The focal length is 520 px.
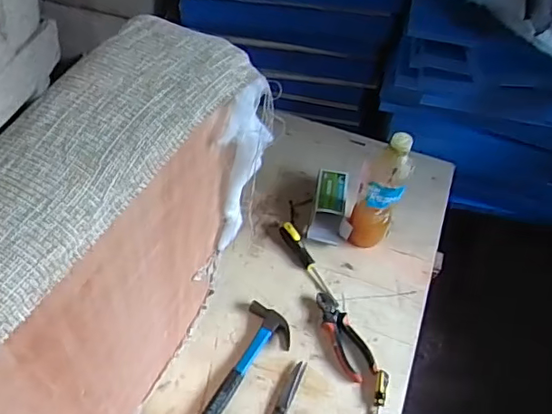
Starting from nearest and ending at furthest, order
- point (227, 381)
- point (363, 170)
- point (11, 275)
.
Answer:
point (11, 275) → point (227, 381) → point (363, 170)

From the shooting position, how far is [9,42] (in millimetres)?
1092

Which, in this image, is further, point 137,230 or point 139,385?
point 139,385

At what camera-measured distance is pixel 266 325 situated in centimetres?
90.8

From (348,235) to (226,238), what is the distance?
1.188 ft

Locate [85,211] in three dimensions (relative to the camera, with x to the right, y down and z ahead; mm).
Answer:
(-146, 4, 392)

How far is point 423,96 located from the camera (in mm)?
1083

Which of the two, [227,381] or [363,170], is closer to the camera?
[227,381]

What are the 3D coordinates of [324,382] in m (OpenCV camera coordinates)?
(0.080, 0.298, 0.866)

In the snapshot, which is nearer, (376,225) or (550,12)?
(550,12)

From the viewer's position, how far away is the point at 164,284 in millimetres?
632

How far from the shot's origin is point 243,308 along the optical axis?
3.062 feet

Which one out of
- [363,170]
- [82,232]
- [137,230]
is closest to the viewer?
[82,232]

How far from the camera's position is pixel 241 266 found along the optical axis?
3.253ft

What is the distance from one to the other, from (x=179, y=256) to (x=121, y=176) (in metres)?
0.242

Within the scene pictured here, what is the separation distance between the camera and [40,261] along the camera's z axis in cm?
36.3

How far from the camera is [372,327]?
93.7 centimetres

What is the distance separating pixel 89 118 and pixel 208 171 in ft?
0.605

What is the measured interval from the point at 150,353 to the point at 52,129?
41.6 centimetres

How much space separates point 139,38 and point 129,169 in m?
0.150

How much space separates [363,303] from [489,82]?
0.476 metres

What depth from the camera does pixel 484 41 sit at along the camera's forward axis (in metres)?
0.917

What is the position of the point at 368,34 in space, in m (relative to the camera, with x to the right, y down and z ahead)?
(0.213, -0.398, 1.244)
